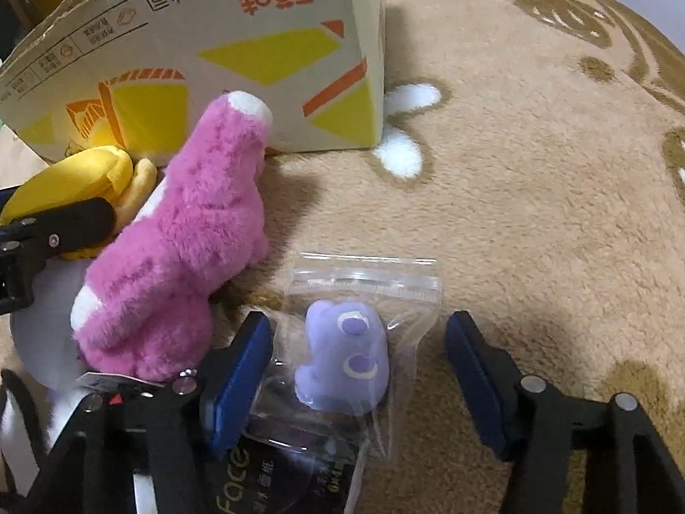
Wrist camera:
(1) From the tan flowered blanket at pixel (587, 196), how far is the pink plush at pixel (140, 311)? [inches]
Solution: 7.0 inches.
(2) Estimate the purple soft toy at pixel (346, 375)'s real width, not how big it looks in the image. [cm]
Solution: 2.4 centimeters.
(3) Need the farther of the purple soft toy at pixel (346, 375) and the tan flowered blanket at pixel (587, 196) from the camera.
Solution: The tan flowered blanket.
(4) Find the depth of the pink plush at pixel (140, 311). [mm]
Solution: 83 millimeters.
